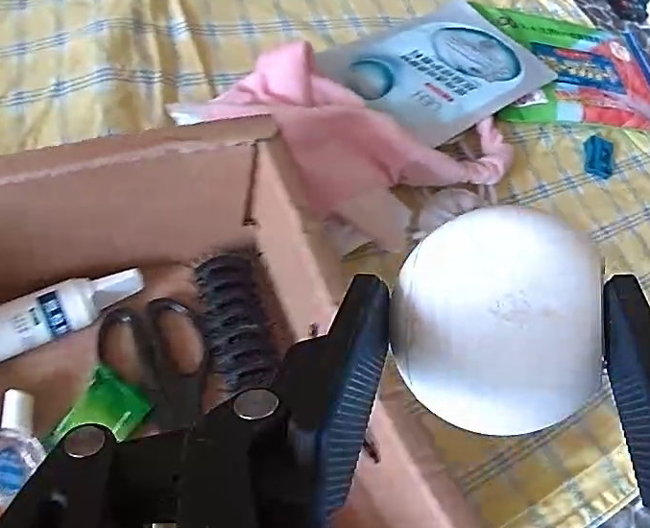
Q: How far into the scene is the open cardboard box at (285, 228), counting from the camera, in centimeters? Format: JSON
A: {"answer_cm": 24.7}
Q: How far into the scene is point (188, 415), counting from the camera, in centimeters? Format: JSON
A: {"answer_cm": 26.9}
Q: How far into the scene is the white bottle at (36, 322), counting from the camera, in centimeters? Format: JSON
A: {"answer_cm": 25.3}
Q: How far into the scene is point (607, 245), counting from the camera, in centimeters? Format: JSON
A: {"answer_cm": 39.2}
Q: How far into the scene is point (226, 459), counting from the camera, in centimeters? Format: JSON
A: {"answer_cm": 7.7}
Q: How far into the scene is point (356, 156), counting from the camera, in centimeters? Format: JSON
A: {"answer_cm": 31.6}
